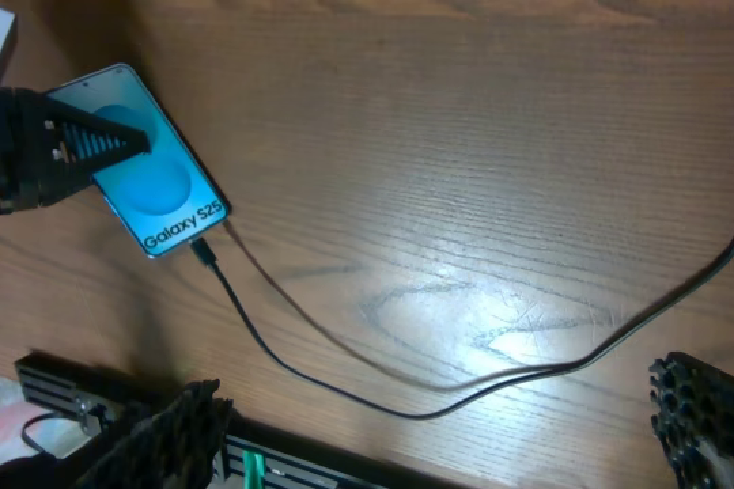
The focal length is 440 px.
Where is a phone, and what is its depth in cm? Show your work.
Location: (162, 196)
Edges: (97, 182), (174, 129)
Size in pixels = sqrt((174 - 97)^2 + (182 - 129)^2) = 93 px
True size ≈ 6.8 cm
Distance = focal length * true size / size in pixels = 440 * 6.8 / 93 = 32.2 cm
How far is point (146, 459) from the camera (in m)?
0.076
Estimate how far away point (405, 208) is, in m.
0.320
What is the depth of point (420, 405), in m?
0.376
